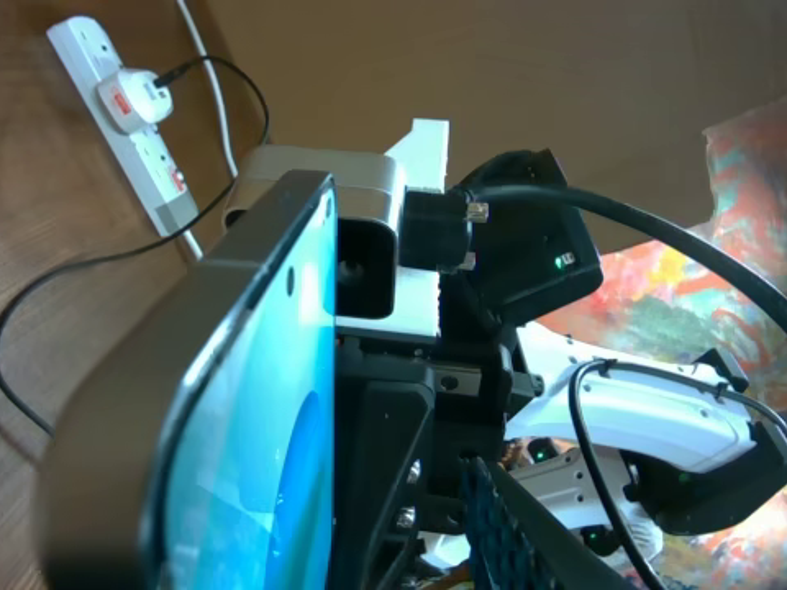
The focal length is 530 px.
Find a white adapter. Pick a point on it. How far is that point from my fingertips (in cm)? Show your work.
Where the fingertips would meet: at (365, 485), depth ≈ 9.5 cm
White adapter: at (77, 35), depth ≈ 45.1 cm
Ahead = object depth - fingertip depth = 45.1 - 9.5 = 35.6 cm
Right of the fingertips ≈ -25.0 cm
Down from the fingertips ≈ -25.8 cm
Straight-line distance = √(ahead² + right² + down²) = √(35.6² + (-25.0)² + (-25.8)²) = 50.6 cm
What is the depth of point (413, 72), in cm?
77.3
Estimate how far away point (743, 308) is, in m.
2.337
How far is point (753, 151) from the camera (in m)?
2.195
